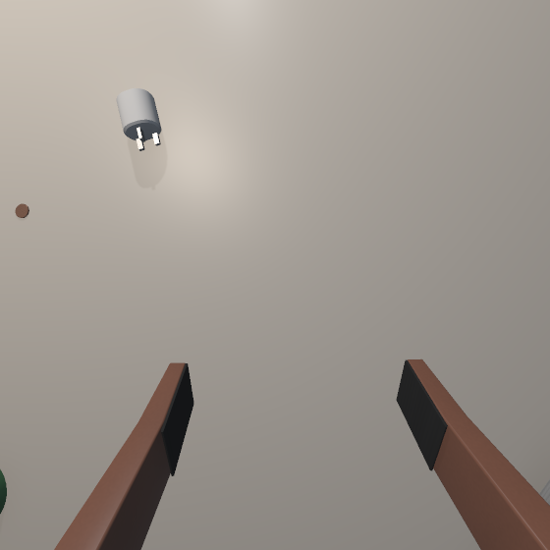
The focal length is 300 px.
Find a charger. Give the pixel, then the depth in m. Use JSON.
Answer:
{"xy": [138, 116], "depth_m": 0.354}

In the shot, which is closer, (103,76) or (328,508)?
(328,508)

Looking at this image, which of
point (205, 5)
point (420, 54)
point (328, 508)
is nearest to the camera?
point (328, 508)

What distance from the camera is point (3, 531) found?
0.379 meters

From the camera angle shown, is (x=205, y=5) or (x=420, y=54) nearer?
(x=420, y=54)

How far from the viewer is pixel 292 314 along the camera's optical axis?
0.358m

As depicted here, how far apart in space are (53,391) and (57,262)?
16.4 cm

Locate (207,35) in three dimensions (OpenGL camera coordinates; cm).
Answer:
(-8.7, 31.0, -39.3)

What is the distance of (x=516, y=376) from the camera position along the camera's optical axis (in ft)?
1.074

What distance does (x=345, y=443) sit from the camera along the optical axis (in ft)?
1.121

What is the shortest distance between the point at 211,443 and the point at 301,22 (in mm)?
529

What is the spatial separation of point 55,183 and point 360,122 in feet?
1.319

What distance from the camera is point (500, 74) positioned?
35.0 cm

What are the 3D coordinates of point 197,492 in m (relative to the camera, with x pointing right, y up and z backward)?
(-0.091, -0.256, -0.356)

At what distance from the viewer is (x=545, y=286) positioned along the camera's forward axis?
0.330 metres

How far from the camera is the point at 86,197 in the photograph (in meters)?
0.396

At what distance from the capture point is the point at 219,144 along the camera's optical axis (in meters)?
0.381

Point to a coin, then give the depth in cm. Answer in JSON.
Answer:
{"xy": [22, 210], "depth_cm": 40.3}

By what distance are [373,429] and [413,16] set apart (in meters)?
0.490
